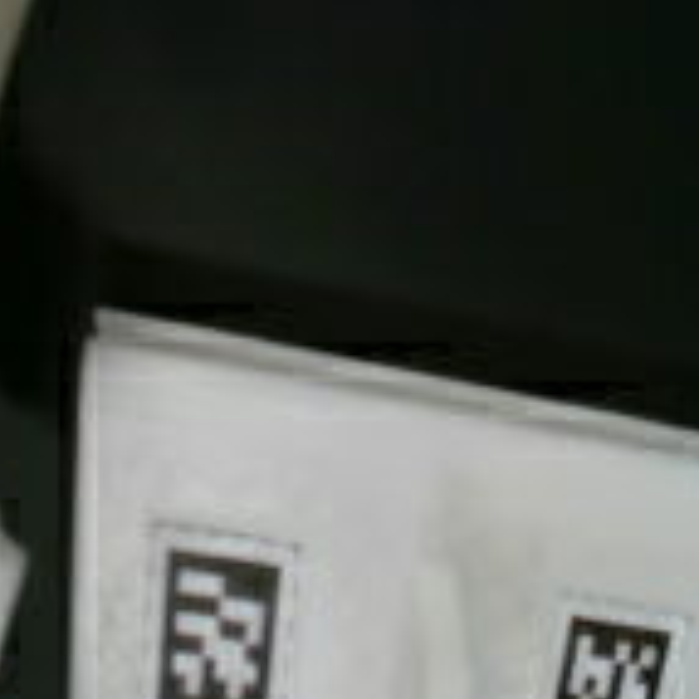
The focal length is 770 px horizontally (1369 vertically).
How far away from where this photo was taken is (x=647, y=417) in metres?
0.150

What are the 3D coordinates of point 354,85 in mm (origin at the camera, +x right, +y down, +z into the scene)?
(1, -25, 130)

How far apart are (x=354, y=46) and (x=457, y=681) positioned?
61 mm

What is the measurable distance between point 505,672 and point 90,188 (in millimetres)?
90

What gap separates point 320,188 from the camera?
0.438 feet

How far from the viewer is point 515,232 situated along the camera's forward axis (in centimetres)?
13.9

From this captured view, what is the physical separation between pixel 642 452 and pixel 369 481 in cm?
5.0

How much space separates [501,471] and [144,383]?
6.2 cm

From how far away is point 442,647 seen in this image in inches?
5.03

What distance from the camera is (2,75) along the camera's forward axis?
124mm

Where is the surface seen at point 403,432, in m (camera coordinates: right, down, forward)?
(0.009, 0.008, 0.134)

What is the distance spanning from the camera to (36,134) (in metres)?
0.127

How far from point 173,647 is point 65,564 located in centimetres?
2.5

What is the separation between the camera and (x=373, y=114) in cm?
13.1

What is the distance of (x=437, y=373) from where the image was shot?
5.66 inches

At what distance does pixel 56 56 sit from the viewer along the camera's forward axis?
4.91 inches

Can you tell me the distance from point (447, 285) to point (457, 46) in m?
0.024

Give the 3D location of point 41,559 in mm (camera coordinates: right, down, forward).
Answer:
(-58, 22, 146)
